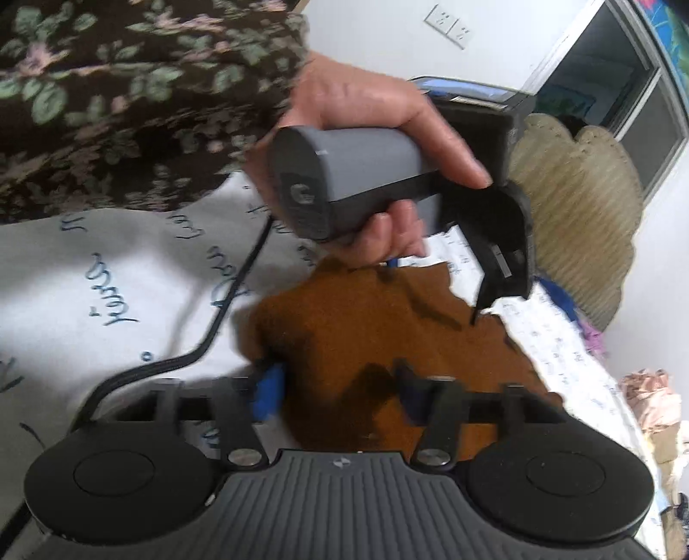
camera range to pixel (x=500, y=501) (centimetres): 4.2
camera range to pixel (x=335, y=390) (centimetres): 14.1
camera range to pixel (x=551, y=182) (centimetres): 108.7
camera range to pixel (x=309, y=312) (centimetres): 16.3
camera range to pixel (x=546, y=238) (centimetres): 126.0
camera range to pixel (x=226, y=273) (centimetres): 17.1
